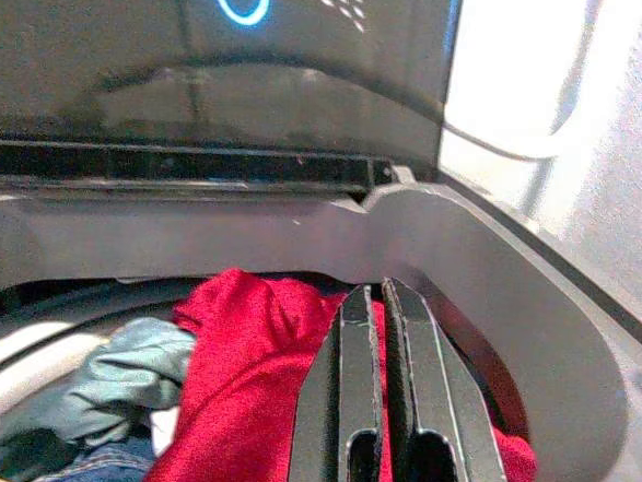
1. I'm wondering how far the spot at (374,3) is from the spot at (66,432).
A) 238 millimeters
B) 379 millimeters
B)
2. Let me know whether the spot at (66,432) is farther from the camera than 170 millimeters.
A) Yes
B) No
A)
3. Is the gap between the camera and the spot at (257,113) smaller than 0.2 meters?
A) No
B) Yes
A)
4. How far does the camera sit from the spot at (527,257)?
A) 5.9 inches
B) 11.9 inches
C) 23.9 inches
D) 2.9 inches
B)
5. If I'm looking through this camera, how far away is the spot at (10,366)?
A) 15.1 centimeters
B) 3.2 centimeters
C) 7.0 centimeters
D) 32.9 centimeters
D)
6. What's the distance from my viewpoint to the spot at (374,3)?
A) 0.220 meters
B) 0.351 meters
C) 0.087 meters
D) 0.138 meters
B)
